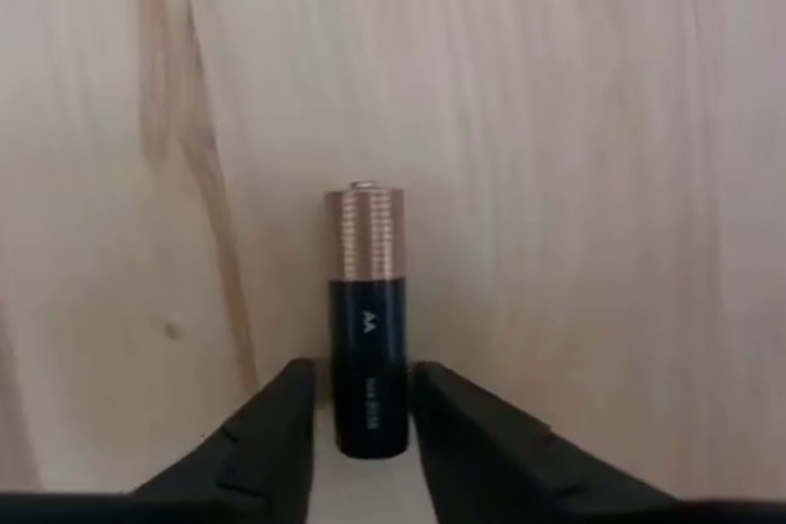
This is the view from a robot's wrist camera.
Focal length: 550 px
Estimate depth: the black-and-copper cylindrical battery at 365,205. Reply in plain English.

The black-and-copper cylindrical battery at 365,205 has a depth from the camera of 92 mm.

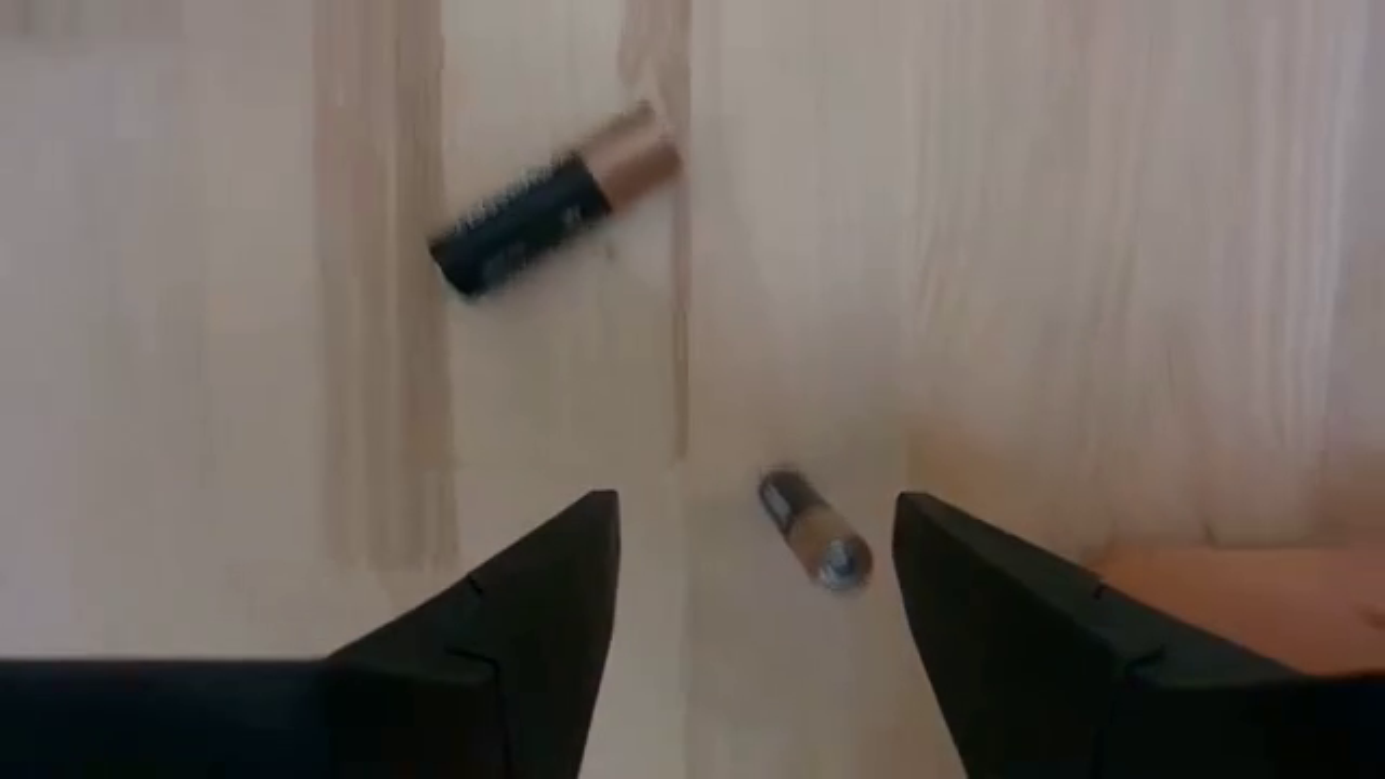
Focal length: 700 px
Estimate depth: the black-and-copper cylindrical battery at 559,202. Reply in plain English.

The black-and-copper cylindrical battery at 559,202 has a depth from the camera of 124 mm.

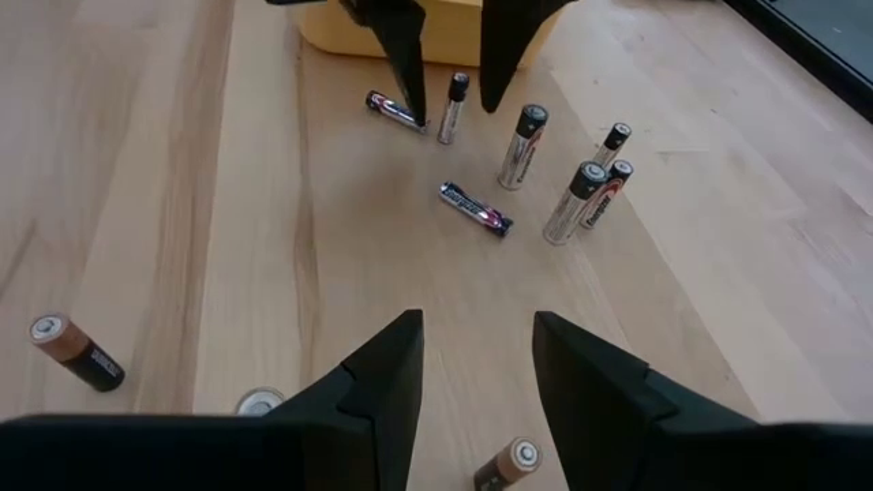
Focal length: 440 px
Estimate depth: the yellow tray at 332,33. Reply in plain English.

The yellow tray at 332,33 has a depth from the camera of 291 mm.

